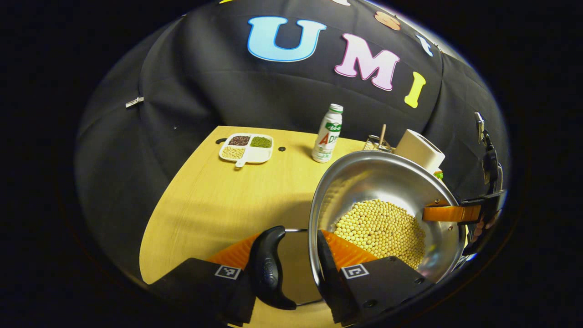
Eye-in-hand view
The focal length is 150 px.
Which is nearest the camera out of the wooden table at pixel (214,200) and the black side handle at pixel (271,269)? black side handle
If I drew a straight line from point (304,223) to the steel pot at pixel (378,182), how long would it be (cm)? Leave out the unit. 17.1
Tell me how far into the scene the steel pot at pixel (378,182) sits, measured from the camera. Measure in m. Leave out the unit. 0.216
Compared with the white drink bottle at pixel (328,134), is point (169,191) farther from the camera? no
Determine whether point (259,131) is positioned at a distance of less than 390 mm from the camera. no
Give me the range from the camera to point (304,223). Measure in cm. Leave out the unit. 27.8
